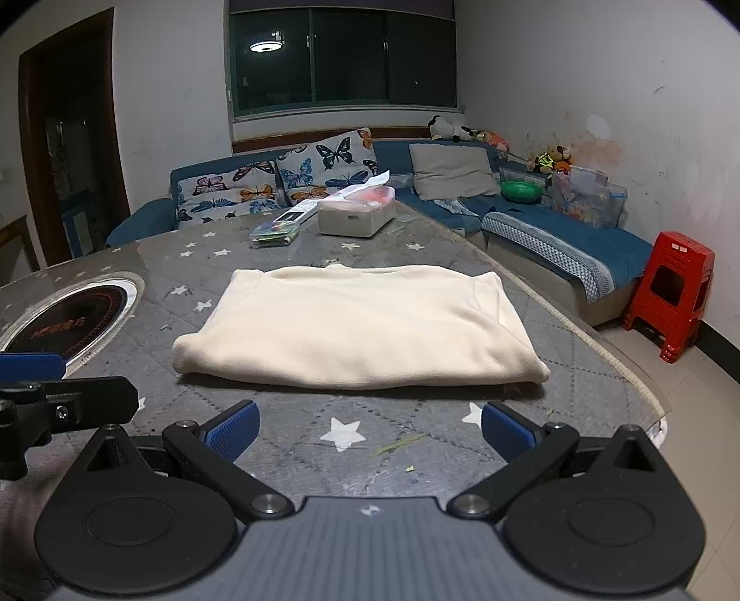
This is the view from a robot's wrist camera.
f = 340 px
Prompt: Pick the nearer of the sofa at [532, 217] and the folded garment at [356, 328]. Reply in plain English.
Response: Should be the folded garment.

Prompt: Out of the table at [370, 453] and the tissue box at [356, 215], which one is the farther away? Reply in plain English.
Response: Looks like the tissue box.

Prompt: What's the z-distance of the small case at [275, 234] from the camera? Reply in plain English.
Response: It's 47.3 centimetres away.

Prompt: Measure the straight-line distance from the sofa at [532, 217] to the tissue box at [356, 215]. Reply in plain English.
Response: Best guess: 148.9 centimetres.

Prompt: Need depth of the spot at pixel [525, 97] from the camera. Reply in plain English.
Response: I'd say 196.9 centimetres.

